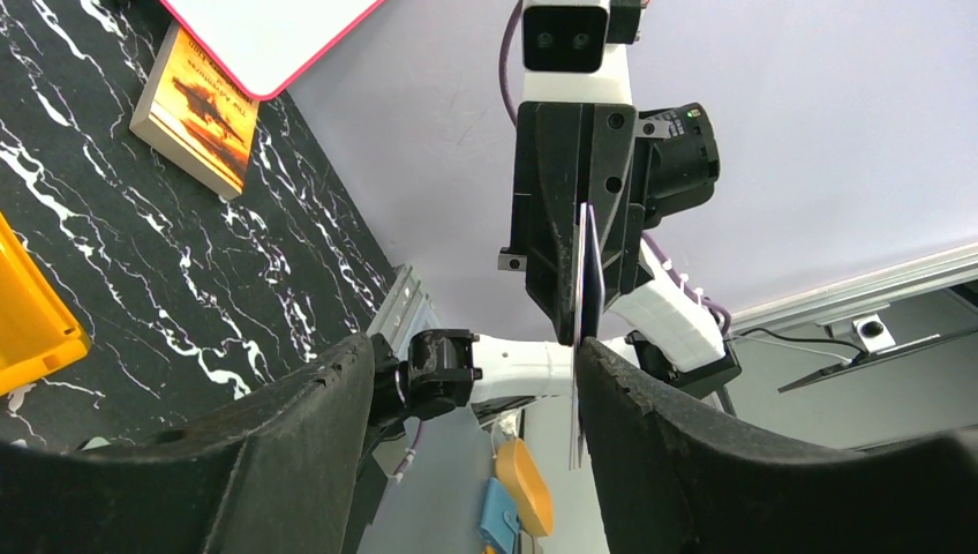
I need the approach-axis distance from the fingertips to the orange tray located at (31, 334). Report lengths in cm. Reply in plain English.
Something like 7.3 cm.

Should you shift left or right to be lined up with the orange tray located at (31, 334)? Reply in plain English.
Left, that's it.

